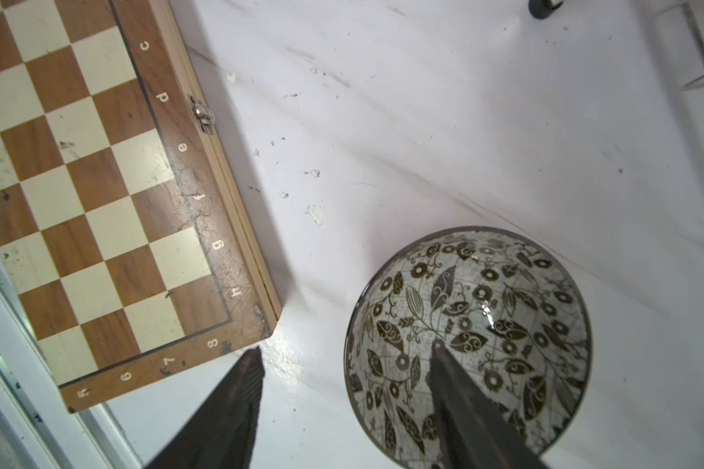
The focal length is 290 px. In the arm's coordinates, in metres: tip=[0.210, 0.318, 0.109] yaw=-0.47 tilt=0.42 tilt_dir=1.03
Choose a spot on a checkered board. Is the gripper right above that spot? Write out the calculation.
Checkered board: at (70, 153)
Spot straight below the gripper: (335, 273)
Offset right in the image ~ -0.138 m
Offset up in the image ~ 0.069 m
Image right, in the arm's axes = (cos(yaw), sin(yaw)) = (cos(-0.47), sin(-0.47)) = (0.892, -0.453)
Image up, in the arm's axes = (-sin(yaw), cos(yaw)) = (0.453, 0.892)
Move = offset right * image right + offset up * image up = -0.138 * (0.892, -0.453) + 0.069 * (0.453, 0.892) = (-0.092, 0.124) m
Goal = tip + move = (0.210, 0.318) + (-0.092, 0.124) = (0.118, 0.442) m
Distance to move = sqrt((-0.092)**2 + 0.124**2) = 0.154 m
Lined up (within 0.02 m)? 0.154 >= 0.02, so no
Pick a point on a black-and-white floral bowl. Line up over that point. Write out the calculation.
Black-and-white floral bowl: at (503, 313)
Spot straight below the gripper: (335, 273)
Offset right in the image ~ 0.101 m
Offset up in the image ~ -0.019 m
Image right, in the arm's axes = (cos(yaw), sin(yaw)) = (cos(-0.47), sin(-0.47)) = (0.892, -0.453)
Image up, in the arm's axes = (-sin(yaw), cos(yaw)) = (0.453, 0.892)
Move = offset right * image right + offset up * image up = 0.101 * (0.892, -0.453) + (-0.019) * (0.453, 0.892) = (0.081, -0.063) m
Goal = tip + move = (0.210, 0.318) + (0.081, -0.063) = (0.291, 0.255) m
Distance to move = sqrt(0.081**2 + (-0.063)**2) = 0.103 m
Lined up before the move (within 0.02 m)? 0.103 >= 0.02, so no
